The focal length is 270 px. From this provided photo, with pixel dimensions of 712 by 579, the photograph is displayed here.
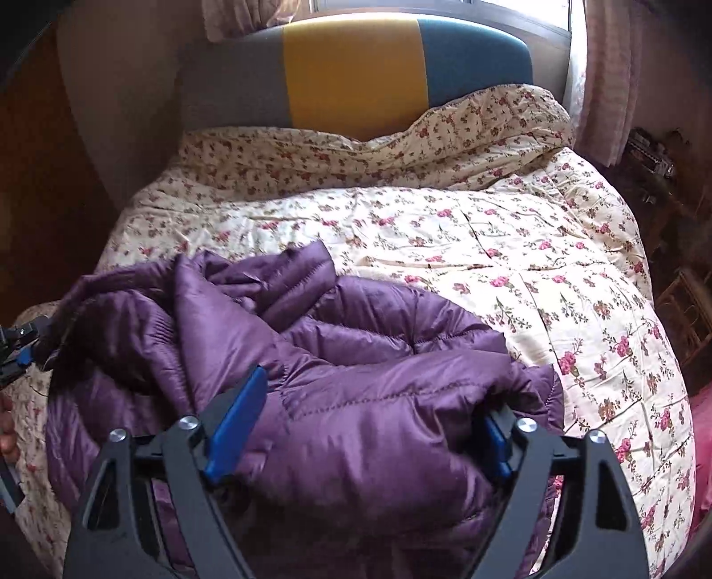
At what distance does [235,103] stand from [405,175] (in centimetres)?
54.5

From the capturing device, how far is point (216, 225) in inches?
18.20

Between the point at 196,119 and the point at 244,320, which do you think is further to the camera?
the point at 196,119

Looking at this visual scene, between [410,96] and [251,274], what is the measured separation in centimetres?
66.8

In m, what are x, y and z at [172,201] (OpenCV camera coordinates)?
(-0.471, -0.247, 0.551)

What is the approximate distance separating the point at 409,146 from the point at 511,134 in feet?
1.063

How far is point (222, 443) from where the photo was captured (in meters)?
0.066

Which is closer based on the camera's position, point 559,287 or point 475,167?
point 559,287

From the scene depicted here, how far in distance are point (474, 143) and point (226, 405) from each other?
83.2 centimetres

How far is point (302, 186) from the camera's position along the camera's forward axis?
718 millimetres

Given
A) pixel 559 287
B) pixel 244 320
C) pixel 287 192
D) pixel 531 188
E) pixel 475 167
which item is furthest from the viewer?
pixel 287 192

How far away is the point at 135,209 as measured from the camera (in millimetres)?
501

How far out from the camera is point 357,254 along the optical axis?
359mm

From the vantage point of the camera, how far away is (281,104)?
60.0cm

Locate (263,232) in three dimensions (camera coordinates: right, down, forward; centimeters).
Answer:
(-15.1, -10.6, 41.6)

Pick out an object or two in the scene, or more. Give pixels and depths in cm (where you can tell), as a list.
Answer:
- floral bedspread (512, 250): 35.0 cm
- headboard (356, 71): 54.6 cm
- purple quilted jacket (312, 356)

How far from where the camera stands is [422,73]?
0.544 m

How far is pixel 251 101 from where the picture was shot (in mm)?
588
